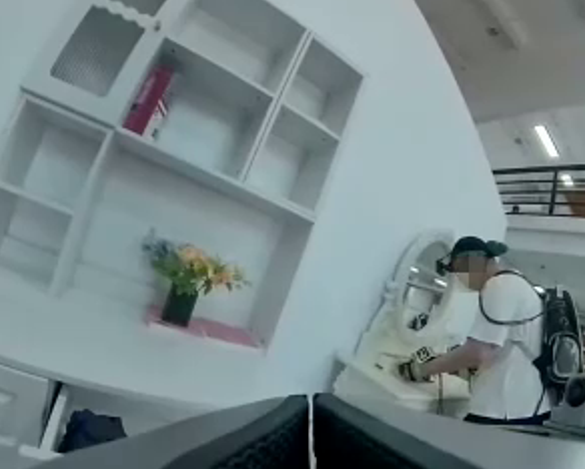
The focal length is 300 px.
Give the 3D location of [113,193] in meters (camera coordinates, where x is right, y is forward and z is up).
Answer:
(-0.618, 0.962, 0.147)

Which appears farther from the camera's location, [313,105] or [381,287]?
[381,287]

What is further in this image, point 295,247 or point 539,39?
point 539,39

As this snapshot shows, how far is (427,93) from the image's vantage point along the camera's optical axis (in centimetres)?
166.8

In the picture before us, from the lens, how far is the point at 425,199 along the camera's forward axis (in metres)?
1.697

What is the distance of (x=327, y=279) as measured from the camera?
4.578 feet

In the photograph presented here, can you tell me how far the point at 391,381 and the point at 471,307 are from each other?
3.682 feet

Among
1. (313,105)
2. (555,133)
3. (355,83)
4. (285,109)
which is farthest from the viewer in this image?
(555,133)

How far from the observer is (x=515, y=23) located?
386.5 cm

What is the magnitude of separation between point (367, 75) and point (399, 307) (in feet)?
3.816

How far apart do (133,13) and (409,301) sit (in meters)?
1.820

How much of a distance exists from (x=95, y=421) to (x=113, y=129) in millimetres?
722

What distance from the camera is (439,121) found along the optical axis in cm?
172.8

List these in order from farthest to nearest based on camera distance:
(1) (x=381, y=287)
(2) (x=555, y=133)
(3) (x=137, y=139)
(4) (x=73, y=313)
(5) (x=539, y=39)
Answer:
1. (2) (x=555, y=133)
2. (5) (x=539, y=39)
3. (1) (x=381, y=287)
4. (3) (x=137, y=139)
5. (4) (x=73, y=313)

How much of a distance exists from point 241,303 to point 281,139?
0.700 meters

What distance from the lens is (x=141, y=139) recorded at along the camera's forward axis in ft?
2.612

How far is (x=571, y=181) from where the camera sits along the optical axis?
3.507 meters

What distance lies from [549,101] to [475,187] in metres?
4.575

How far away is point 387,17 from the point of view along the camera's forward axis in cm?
148.9

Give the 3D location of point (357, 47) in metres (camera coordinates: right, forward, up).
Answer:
(0.324, 1.397, 0.960)

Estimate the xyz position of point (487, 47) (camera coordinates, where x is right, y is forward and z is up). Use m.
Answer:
(3.453, 4.390, 3.420)

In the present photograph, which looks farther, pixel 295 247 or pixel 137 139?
pixel 295 247

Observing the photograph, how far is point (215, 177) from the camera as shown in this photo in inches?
36.95
